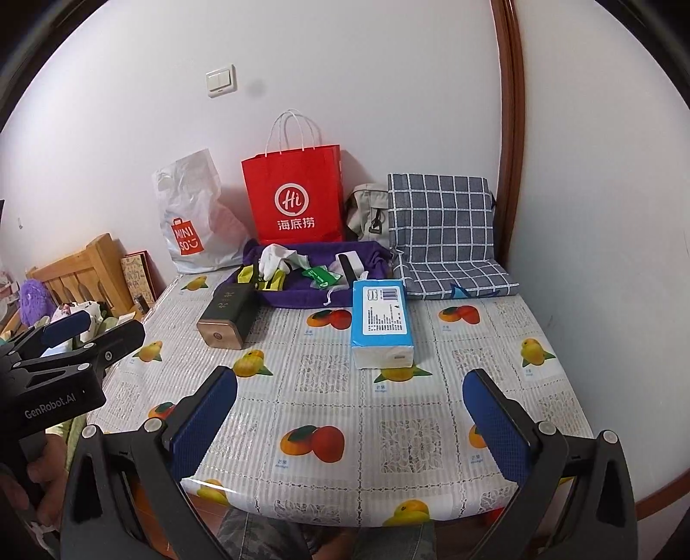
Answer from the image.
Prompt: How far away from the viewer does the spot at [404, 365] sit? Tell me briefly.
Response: Close to 39.1 centimetres.

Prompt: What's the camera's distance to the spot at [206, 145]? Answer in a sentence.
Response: It's about 61.4 centimetres away.

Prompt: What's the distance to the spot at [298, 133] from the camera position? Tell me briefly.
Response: Around 61.8 centimetres.

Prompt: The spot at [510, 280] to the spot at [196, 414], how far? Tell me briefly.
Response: approx 60.4 centimetres

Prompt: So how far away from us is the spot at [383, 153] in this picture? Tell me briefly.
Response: Roughly 65.2 centimetres.

